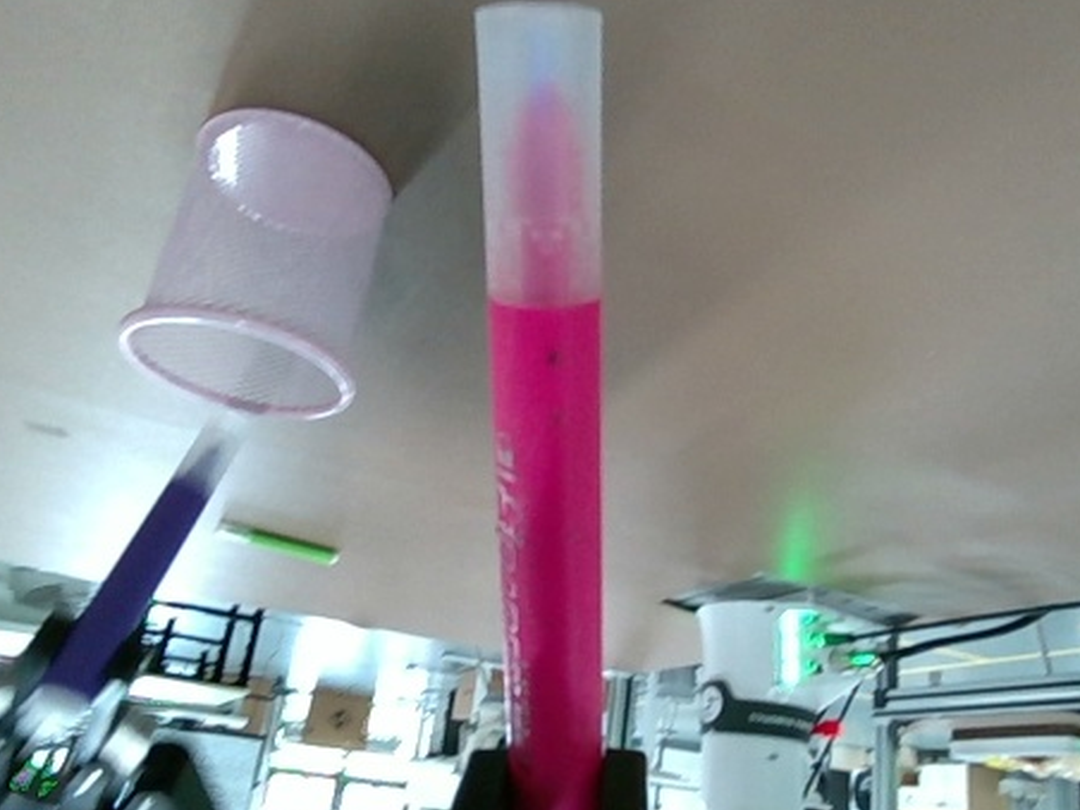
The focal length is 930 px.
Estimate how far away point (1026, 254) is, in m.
0.398
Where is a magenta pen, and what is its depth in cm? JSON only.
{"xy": [541, 493], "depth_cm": 12.5}
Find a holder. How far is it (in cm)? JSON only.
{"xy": [264, 261], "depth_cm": 35.1}
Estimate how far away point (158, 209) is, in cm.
43.7
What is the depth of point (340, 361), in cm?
36.4
